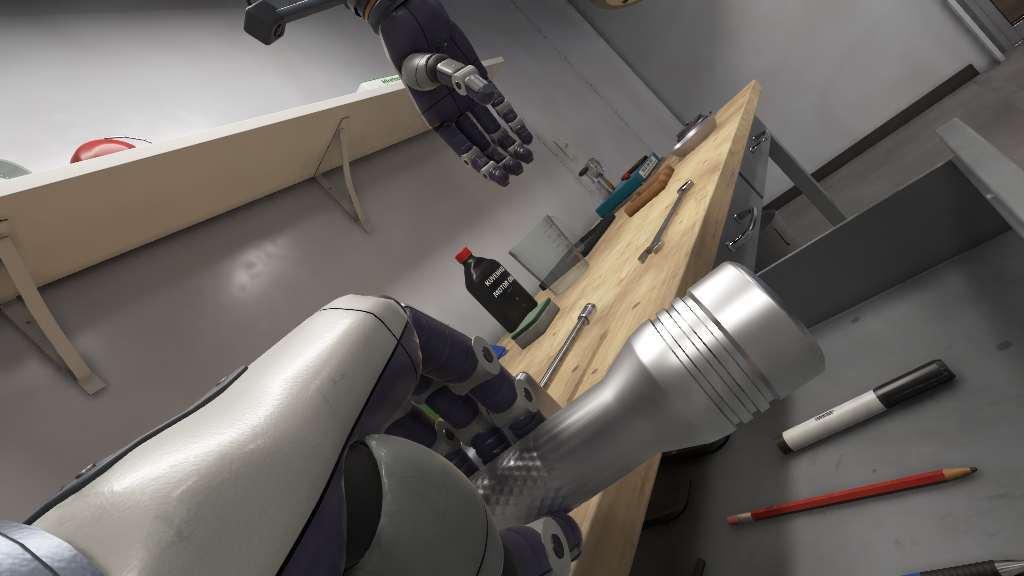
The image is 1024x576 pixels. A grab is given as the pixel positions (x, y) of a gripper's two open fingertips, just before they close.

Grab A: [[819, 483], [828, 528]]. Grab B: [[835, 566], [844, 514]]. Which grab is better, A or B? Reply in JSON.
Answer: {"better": "A", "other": "misses"}

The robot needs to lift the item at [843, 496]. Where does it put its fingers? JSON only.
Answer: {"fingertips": [[833, 524], [841, 479]]}

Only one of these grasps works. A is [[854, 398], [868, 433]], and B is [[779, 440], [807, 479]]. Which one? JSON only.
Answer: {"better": "A", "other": "off_balance"}

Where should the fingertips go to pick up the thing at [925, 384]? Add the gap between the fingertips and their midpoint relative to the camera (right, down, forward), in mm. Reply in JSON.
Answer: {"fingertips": [[846, 398], [880, 437]], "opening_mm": 60, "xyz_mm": [277, 102, 397]}

